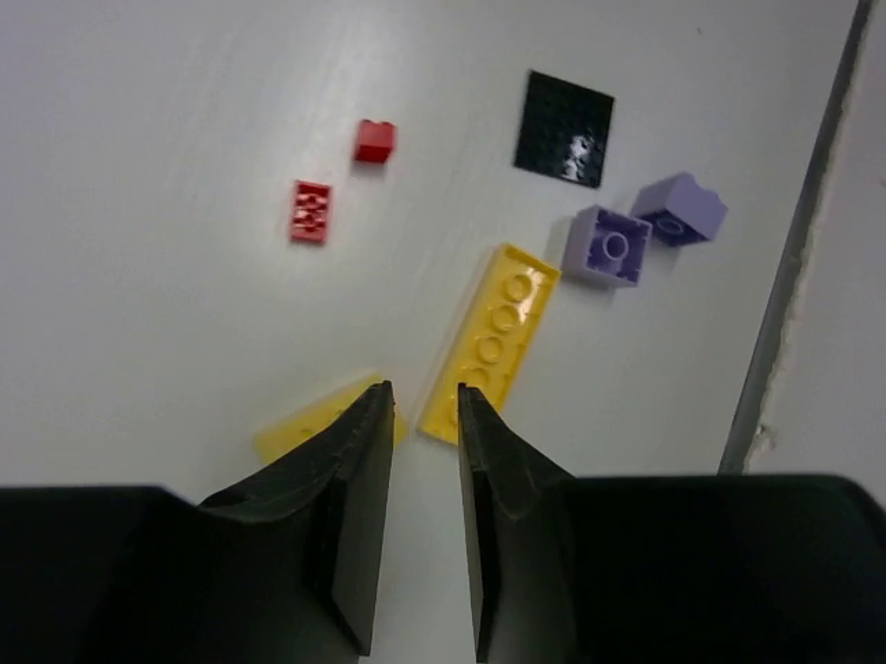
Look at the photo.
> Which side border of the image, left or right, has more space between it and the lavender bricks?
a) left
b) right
a
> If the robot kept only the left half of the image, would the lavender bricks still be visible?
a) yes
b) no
b
